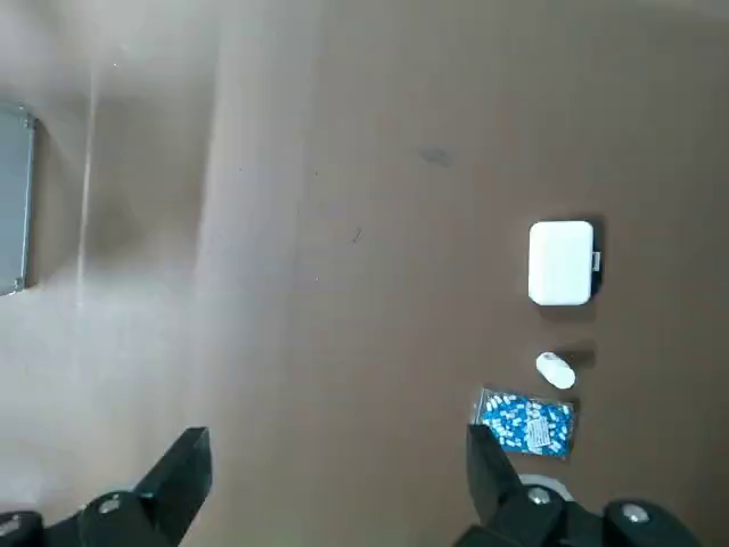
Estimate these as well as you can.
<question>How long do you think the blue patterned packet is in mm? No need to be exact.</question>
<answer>138 mm</answer>
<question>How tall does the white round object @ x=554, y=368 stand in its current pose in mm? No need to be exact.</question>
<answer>56 mm</answer>
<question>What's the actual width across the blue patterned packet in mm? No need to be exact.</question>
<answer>79 mm</answer>
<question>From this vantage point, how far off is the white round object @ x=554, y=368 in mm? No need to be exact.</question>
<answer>574 mm</answer>
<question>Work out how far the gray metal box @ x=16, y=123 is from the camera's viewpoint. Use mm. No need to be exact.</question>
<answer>556 mm</answer>
